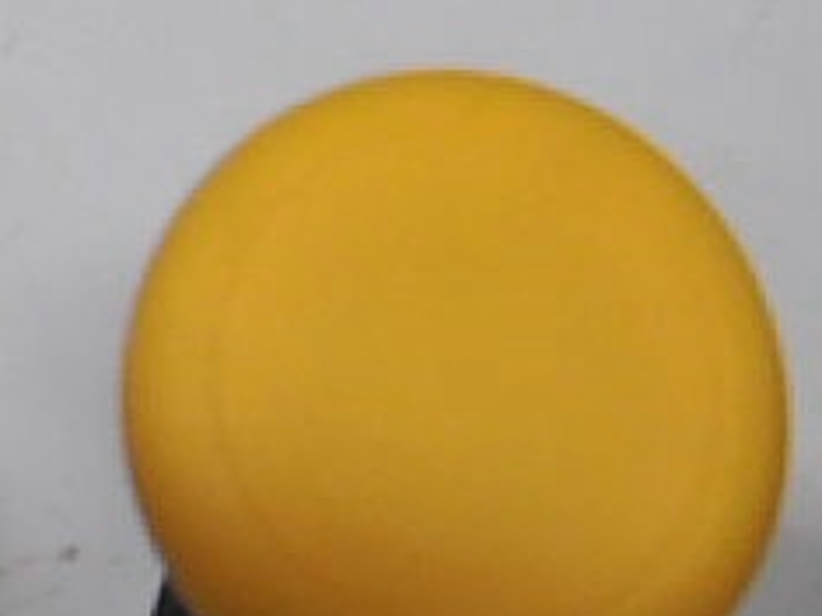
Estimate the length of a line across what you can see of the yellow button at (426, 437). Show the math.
Physical size ≈ 3.8 cm
Endpoints: (123, 370), (778, 515)
Size in the image = sqrt((778 - 123)^2 + (515 - 370)^2) = 671 px
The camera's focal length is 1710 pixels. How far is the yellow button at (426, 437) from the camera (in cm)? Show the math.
Depth = focal length * physical size / size in the image = 1710 * 3.8 / 671 = 9.7 cm
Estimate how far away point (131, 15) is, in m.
0.185
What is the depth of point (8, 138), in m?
0.178
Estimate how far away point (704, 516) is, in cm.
9.5
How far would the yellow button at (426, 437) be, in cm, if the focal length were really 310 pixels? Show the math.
Depth = focal length * physical size / size in the image = 310 * 3.8 / 671 = 1.8 cm
